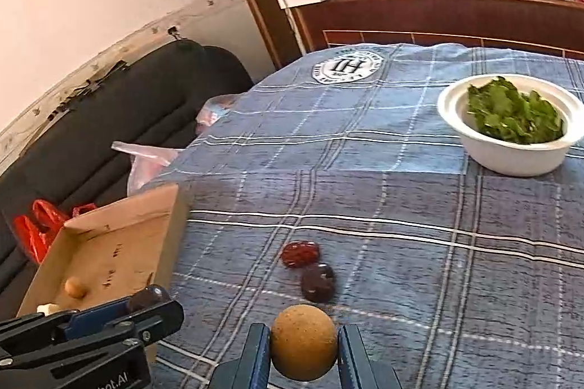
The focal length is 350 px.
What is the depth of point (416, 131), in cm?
36.1
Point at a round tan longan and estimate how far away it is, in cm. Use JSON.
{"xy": [302, 334], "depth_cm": 11.1}
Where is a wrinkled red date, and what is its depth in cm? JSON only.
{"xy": [296, 255], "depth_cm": 27.2}
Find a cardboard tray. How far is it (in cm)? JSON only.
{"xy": [121, 247], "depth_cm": 38.0}
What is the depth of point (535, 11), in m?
0.459
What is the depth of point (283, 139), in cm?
44.2
